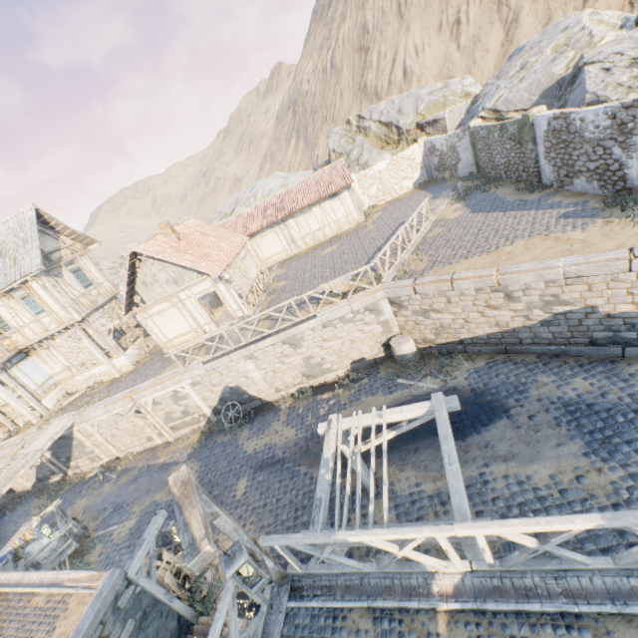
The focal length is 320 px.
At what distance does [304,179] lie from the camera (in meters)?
25.8

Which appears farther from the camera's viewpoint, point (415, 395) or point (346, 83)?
point (346, 83)

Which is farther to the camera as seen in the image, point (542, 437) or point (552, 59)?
point (552, 59)

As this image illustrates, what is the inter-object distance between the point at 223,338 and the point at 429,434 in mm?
11100

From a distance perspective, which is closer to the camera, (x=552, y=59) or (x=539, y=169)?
(x=539, y=169)

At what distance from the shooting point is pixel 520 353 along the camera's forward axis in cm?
1155

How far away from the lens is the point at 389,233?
1916 cm

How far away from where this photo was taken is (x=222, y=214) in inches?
1486

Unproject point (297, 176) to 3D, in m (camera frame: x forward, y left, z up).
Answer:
(40.44, 2.72, 18.01)

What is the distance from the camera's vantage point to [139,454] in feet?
57.4

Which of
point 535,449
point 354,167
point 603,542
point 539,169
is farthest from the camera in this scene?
point 354,167

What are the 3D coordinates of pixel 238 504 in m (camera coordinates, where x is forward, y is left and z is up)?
(11.59, 2.91, -6.75)

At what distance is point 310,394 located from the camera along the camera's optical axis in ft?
49.4

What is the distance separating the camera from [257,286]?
19.8 m

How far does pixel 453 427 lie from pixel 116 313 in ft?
66.4

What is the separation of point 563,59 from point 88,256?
28.6m

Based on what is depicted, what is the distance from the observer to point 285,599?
5.27 meters

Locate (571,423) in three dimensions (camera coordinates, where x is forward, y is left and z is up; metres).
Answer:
(8.82, -6.99, -2.88)

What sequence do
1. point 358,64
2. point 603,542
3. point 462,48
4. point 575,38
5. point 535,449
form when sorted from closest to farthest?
point 603,542 → point 535,449 → point 575,38 → point 462,48 → point 358,64

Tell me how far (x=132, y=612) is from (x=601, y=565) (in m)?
9.32

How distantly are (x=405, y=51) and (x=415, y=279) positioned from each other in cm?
4907

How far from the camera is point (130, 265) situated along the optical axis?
619 inches

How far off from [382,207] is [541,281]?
17683 millimetres
